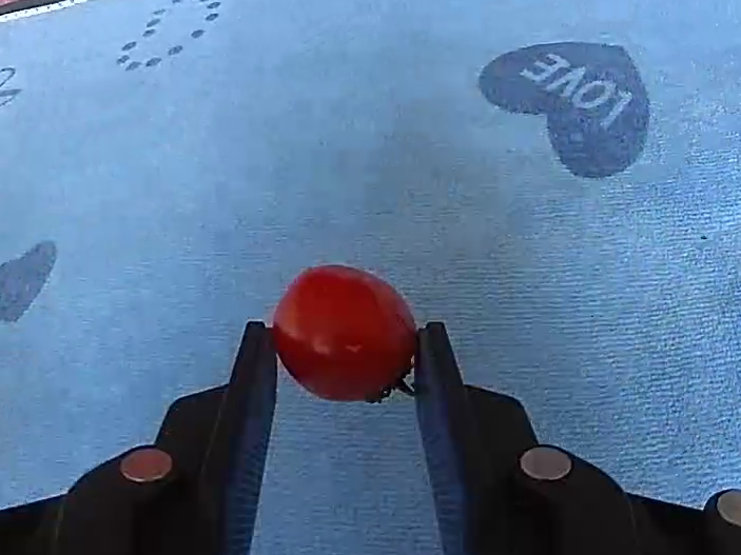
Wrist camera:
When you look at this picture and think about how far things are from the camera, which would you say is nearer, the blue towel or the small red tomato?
small red tomato
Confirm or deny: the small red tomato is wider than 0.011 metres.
Yes.
